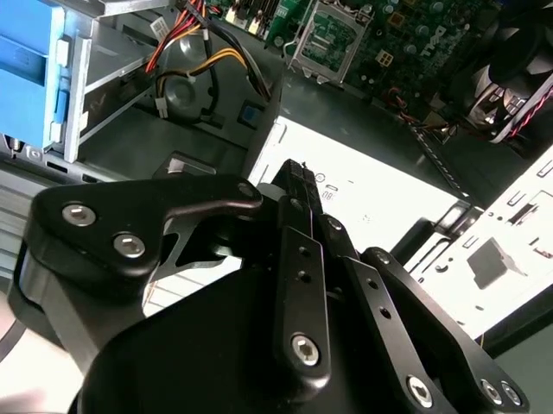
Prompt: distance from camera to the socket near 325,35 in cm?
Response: 29.6 centimetres

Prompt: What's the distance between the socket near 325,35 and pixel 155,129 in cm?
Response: 17.9 centimetres

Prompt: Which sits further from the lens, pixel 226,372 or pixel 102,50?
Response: Pixel 102,50

